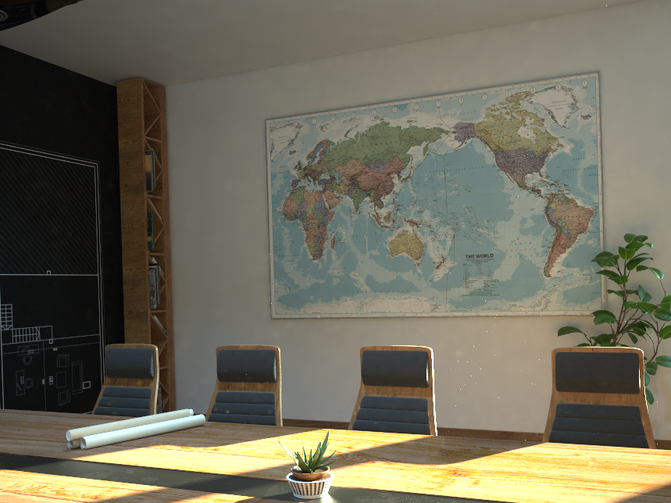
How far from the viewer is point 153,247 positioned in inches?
287

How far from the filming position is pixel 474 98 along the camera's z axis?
6345 millimetres

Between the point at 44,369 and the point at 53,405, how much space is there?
377 mm

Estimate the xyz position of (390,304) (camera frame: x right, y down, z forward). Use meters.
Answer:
(0.52, 0.51, 6.60)

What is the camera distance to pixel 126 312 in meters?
7.35

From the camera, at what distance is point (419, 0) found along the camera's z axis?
5.67m

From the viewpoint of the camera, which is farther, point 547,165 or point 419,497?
point 547,165

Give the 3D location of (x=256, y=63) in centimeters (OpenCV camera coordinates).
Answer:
(-80, -189, 710)

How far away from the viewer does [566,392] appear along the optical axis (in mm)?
3197

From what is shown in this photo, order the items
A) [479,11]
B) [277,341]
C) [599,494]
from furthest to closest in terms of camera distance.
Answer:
1. [277,341]
2. [479,11]
3. [599,494]

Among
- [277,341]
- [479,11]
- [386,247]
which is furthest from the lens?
[277,341]

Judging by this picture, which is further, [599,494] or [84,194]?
[84,194]

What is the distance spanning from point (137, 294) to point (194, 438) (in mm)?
4598

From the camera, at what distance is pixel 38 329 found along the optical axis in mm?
6529

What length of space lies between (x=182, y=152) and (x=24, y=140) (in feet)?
5.47

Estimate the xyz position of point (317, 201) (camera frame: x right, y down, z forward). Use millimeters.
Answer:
(-180, -493, 6953)

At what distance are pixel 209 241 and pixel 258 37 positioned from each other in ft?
7.32

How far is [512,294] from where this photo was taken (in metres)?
6.13

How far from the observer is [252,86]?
7326mm

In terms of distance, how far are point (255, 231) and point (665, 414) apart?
4.20m

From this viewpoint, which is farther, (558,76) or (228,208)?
(228,208)

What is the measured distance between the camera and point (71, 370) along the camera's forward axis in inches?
270

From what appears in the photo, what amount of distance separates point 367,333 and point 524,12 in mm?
3180
